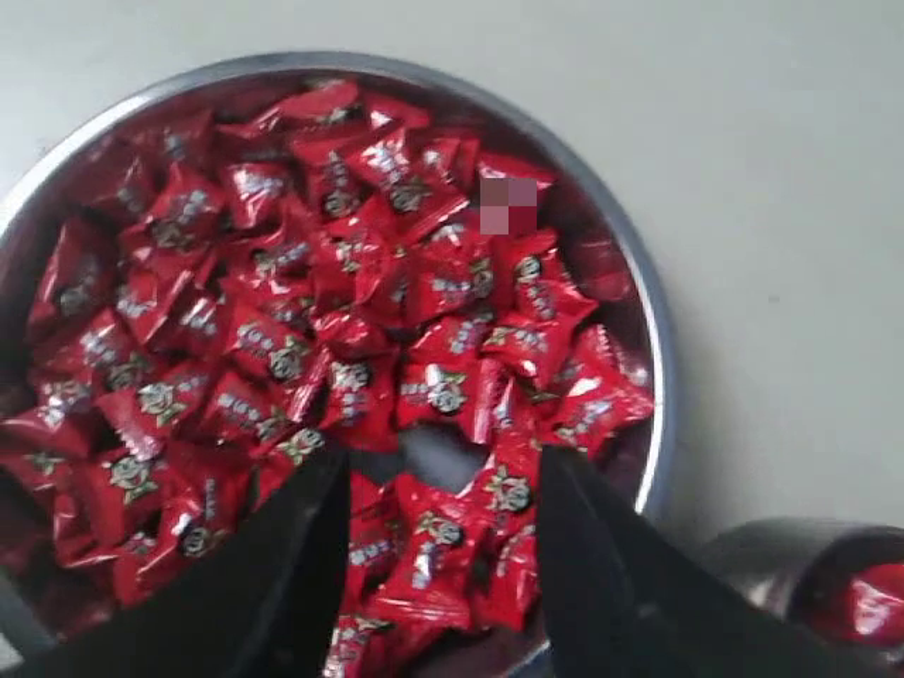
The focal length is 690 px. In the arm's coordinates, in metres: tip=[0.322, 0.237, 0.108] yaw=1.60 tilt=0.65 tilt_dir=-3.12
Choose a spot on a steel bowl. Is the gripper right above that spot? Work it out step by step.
Steel bowl: pixel (582, 208)
Where the gripper would land: (437, 506)
Gap right in the picture ≈ 0.050 m
Gap up in the picture ≈ 0.105 m
Picture right, in the arm's axes = (cos(yaw), sin(yaw)) = (cos(1.60), sin(1.60)) = (-0.029, 1.000)
Picture up, in the arm's axes = (-sin(yaw), cos(yaw)) = (-1.000, -0.029)
Move = gap right × picture right + gap up × picture up = 0.050 × (-0.029, 1.000) + 0.105 × (-1.000, -0.029) = (-0.106, 0.047) m
New position = tip + move = (0.322, 0.237) + (-0.106, 0.047) = (0.216, 0.284) m
Distance to move = √((-0.106)² + 0.047²) = 0.116 m
Lined up (within 0.02 m)? 0.116 ≥ 0.02, so no
